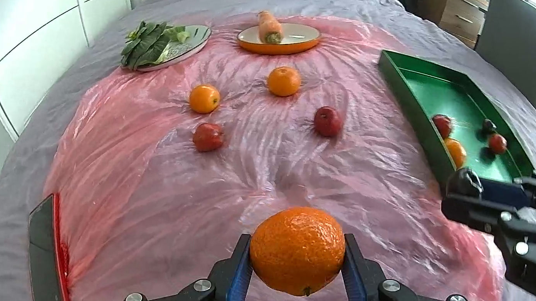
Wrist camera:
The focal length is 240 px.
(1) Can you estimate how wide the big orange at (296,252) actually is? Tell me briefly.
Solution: About 4.1 cm.
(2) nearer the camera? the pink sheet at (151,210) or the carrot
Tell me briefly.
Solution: The pink sheet, by the look of it.
